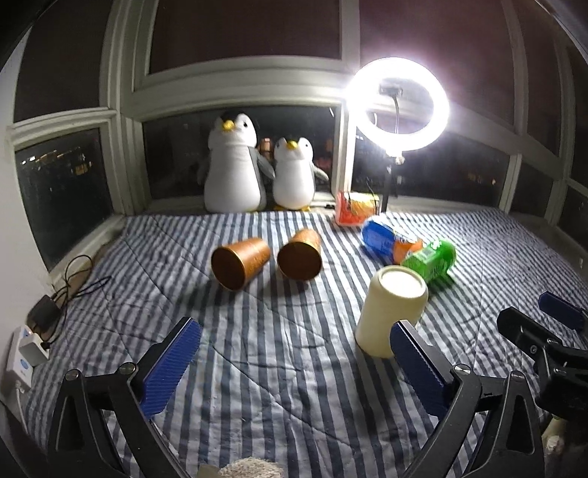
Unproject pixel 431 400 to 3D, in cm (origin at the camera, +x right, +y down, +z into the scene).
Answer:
(5.1, 5.9, 5.9)

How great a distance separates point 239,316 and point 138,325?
15.7 cm

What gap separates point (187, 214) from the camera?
0.627m

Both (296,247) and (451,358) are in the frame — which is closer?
(451,358)

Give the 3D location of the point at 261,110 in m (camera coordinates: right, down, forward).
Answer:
(-0.096, -0.386, 0.610)

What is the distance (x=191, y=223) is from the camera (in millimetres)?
545

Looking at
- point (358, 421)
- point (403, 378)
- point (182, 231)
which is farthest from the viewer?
point (182, 231)

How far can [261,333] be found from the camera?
0.909 feet

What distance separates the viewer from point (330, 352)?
0.831 ft

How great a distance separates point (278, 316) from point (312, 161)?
53.9 cm

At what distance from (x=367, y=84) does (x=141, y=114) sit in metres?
0.654

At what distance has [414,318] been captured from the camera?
21.6cm

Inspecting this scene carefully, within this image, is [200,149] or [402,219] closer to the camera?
[402,219]

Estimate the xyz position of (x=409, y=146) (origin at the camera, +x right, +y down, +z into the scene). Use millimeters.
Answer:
(315, -258, 540)

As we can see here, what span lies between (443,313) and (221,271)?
36.9 cm

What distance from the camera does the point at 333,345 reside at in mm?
263

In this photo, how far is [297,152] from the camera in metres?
0.579

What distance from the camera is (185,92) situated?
1.672 feet

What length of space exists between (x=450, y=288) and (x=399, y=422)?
0.918 ft

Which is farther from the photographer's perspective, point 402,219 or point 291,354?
point 402,219

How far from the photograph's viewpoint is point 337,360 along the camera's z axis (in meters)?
0.242

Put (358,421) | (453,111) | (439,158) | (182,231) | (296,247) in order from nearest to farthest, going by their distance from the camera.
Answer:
(358,421), (296,247), (182,231), (453,111), (439,158)

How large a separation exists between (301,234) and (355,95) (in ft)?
1.274
